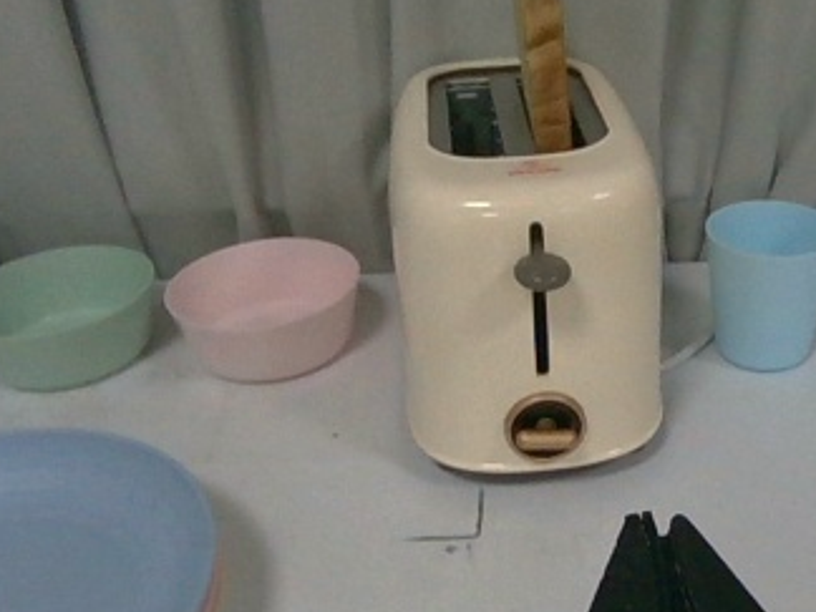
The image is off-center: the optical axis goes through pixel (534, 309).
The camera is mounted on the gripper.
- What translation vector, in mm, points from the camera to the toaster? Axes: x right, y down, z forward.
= (-4, -27, 442)
